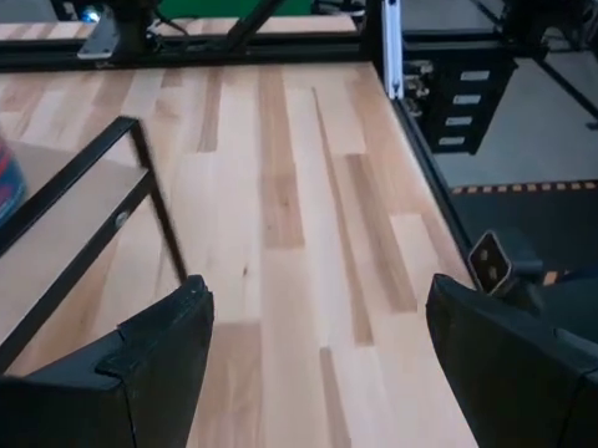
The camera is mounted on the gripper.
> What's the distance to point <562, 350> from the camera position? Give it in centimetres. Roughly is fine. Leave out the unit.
7
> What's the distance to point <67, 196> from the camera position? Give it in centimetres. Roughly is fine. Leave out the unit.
20
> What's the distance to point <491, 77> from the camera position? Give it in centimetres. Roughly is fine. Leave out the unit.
66
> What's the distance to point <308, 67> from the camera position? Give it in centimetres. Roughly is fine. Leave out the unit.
61
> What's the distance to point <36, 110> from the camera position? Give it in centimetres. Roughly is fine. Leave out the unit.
52
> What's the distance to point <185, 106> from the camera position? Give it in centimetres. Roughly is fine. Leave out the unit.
53
